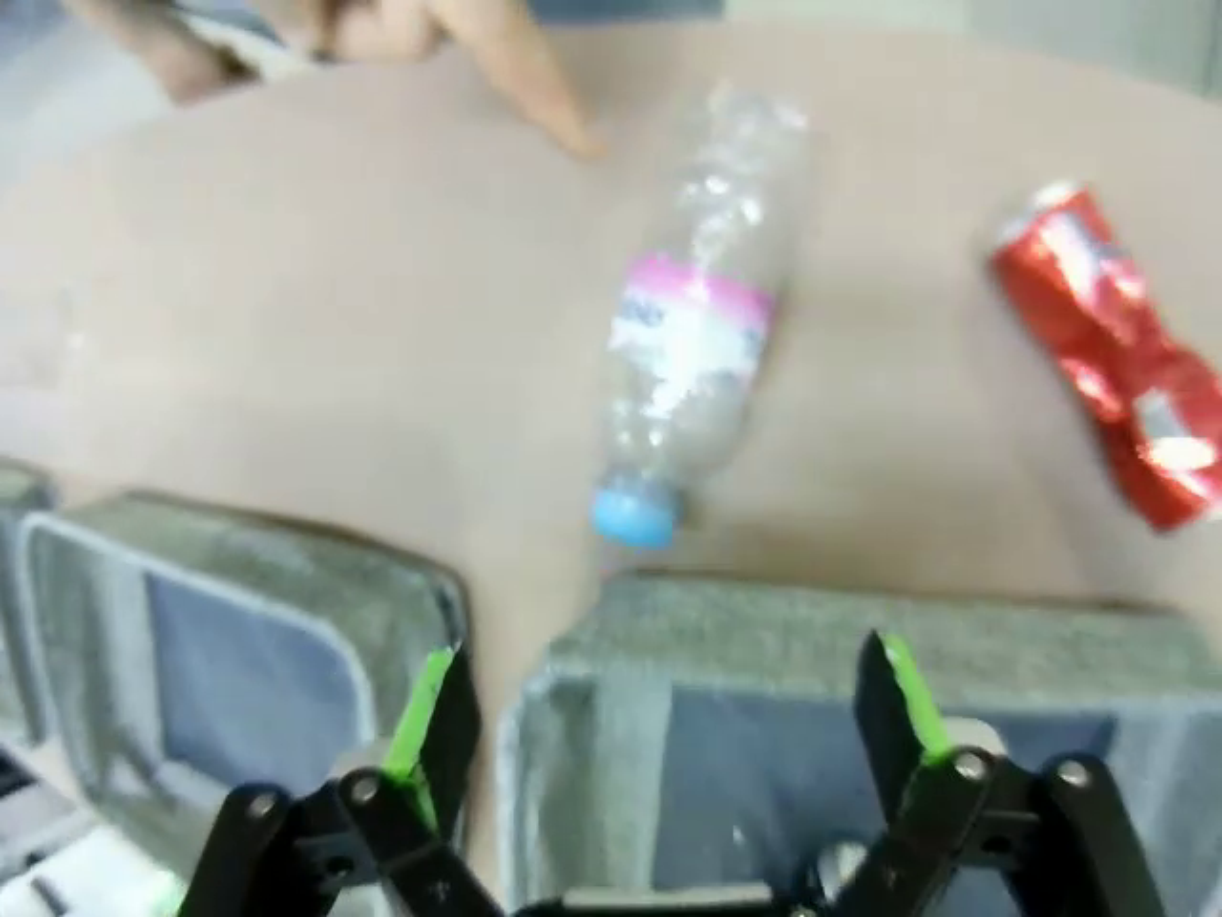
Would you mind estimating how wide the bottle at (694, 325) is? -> Measured across, the bottle at (694, 325) comes to 5.4 centimeters.
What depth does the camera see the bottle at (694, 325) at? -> The z-distance from the camera to the bottle at (694, 325) is 22.5 centimeters.
